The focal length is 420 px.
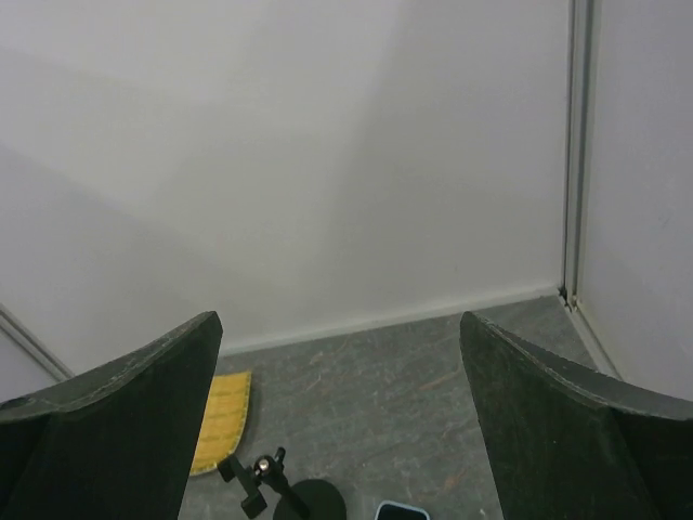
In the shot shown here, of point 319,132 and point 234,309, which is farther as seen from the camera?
point 234,309

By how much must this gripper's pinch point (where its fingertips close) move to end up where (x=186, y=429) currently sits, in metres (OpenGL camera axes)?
(-0.042, -0.027, 0.031)

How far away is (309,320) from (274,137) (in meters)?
0.41

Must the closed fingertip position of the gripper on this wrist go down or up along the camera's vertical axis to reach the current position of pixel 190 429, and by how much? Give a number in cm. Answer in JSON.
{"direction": "down", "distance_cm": 2.8}

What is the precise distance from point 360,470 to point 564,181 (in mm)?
589

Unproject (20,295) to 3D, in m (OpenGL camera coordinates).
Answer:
(-0.700, -0.074, -0.903)

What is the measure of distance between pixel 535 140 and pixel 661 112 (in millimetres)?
218

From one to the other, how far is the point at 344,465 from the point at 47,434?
2.241 ft

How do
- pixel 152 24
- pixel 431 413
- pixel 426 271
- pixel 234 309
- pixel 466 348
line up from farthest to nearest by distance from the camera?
1. pixel 234 309
2. pixel 426 271
3. pixel 431 413
4. pixel 152 24
5. pixel 466 348

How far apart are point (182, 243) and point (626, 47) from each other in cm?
75.9

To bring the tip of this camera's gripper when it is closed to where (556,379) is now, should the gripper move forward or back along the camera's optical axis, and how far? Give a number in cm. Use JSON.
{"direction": "back", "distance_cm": 6.4}

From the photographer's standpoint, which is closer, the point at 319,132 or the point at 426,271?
the point at 319,132

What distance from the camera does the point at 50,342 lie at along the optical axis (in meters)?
0.99

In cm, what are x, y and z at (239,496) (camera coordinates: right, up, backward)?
(-17.0, -38.3, -68.2)

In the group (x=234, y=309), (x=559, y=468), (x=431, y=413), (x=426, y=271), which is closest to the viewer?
(x=559, y=468)

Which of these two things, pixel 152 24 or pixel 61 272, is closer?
pixel 152 24

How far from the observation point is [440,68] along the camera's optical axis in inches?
24.57

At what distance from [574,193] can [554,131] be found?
11.4cm

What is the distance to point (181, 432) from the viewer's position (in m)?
0.12

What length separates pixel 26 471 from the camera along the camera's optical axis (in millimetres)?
60

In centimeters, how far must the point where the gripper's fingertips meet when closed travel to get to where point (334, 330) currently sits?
78.4

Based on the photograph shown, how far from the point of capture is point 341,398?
0.78 metres

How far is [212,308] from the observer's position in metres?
0.91

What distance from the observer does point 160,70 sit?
633 millimetres

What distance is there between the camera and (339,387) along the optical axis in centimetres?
80.0

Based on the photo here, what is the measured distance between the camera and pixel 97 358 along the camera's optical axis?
102.1 centimetres

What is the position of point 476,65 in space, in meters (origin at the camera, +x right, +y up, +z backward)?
(0.195, 0.288, -0.620)
